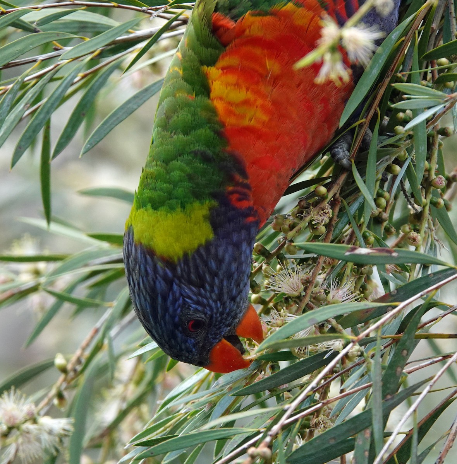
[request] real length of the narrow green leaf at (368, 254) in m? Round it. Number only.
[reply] 0.04
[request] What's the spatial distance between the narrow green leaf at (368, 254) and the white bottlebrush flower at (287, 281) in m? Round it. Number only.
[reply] 0.04
